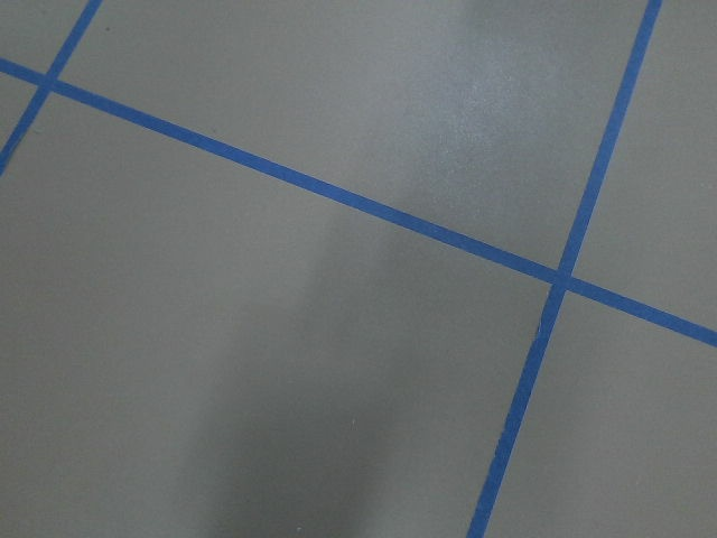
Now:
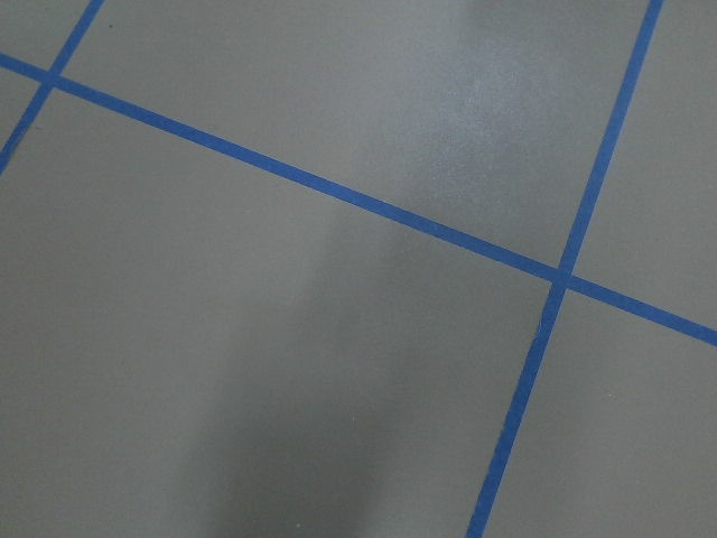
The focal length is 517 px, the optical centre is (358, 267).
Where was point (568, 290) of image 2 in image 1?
[568, 292]
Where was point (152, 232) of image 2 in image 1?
[151, 236]
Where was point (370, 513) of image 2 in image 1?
[370, 516]
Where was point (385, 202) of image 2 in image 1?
[384, 204]
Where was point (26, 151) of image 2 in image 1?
[24, 155]
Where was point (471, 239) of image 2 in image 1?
[470, 241]
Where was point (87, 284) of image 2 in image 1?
[87, 288]
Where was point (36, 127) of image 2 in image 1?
[34, 131]
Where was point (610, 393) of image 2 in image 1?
[609, 395]
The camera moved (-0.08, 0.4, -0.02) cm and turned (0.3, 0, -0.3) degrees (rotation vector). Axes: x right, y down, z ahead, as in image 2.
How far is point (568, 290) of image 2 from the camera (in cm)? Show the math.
Same point in image 1: (568, 292)
Lens distortion: small
With the camera's turn undone = (568, 292) rotated by (-0.3, 0, 0.3) degrees = (568, 296)
Shift in y = 296 − 290 = 6 px, too small to triangulate
Estimated depth ≈ 35.9 cm
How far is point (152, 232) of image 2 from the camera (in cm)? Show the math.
Same point in image 1: (151, 236)
Lens distortion: small
With the camera's turn undone = (151, 236) rotated by (-0.3, 0, 0.3) degrees = (151, 238)
Shift in y = 238 − 232 = 6 px, too small to triangulate
Estimated depth ≈ 36.6 cm
